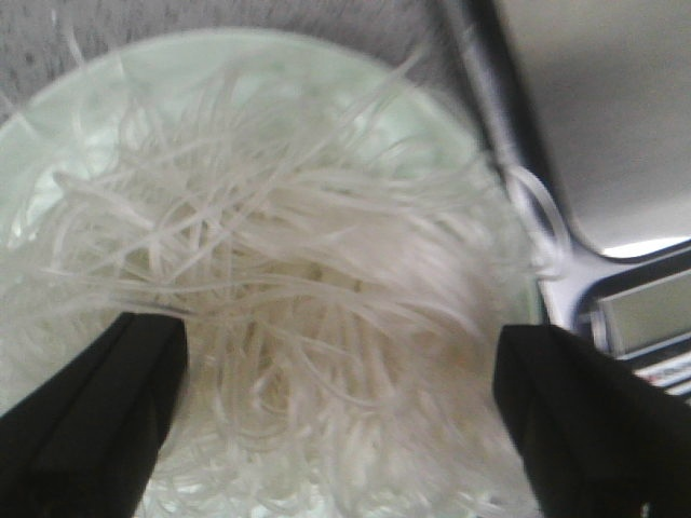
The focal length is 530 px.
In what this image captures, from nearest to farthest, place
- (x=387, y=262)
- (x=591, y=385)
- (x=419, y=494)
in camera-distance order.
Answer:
(x=591, y=385), (x=419, y=494), (x=387, y=262)

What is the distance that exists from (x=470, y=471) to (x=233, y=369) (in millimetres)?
68

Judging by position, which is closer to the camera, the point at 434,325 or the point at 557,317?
the point at 434,325

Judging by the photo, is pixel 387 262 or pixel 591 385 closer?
pixel 591 385

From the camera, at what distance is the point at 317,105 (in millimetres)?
176

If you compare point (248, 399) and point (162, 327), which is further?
point (248, 399)

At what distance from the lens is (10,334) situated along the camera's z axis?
159 millimetres

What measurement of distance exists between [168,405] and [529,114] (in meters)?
0.133

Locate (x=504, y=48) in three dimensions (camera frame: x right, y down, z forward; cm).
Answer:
(5.0, -6.0, 17.0)

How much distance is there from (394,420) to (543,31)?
123 mm

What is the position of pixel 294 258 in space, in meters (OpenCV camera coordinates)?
(-0.016, 0.007, 0.160)

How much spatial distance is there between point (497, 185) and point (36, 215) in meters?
0.146

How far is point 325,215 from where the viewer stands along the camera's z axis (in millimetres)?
166

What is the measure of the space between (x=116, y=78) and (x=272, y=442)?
0.117 meters

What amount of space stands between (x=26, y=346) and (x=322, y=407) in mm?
92

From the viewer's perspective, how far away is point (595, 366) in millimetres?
87

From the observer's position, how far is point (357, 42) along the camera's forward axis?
0.621 ft

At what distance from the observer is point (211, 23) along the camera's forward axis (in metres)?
0.184

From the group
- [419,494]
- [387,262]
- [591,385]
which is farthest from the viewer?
[387,262]

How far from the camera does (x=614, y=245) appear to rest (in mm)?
168

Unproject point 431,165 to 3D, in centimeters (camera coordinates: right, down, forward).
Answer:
(2.8, -2.3, 17.7)

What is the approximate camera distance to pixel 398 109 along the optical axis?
0.575ft

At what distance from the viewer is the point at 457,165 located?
175mm
